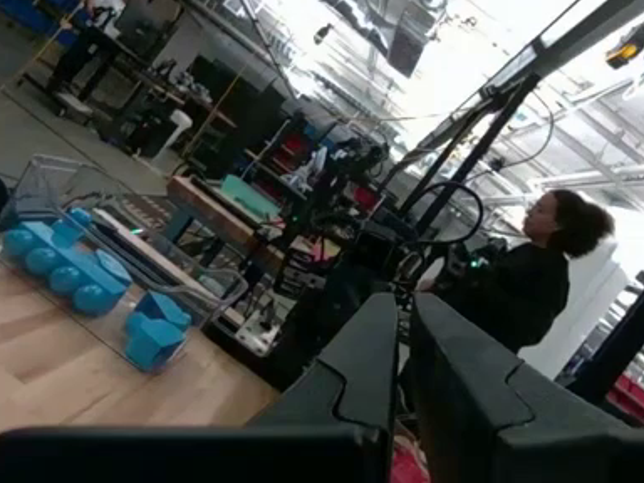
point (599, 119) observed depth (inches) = 165.1
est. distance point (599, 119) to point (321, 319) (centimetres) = 423.2
